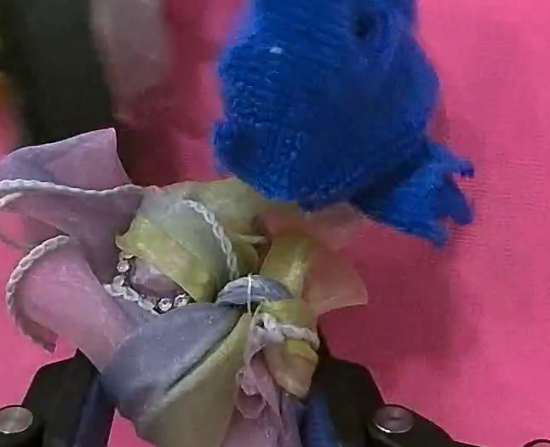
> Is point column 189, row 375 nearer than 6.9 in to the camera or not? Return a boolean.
true
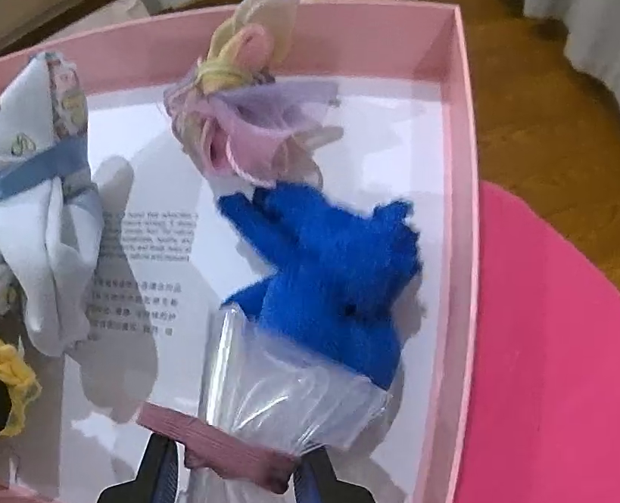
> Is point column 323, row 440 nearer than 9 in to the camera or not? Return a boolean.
true
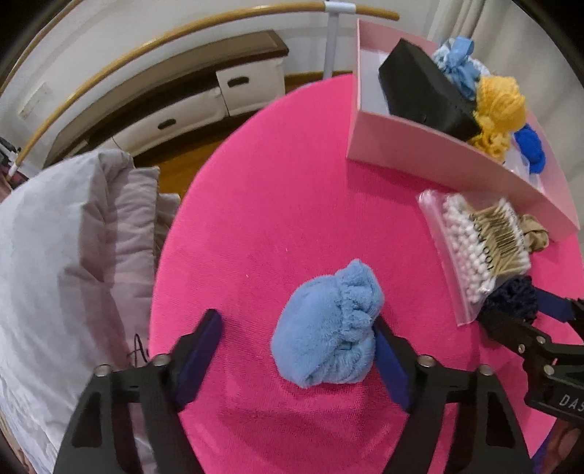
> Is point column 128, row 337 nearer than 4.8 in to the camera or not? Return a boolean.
false
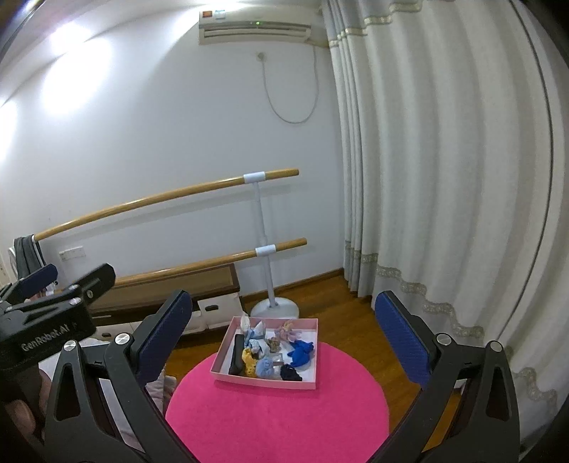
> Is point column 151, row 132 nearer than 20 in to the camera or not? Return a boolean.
false
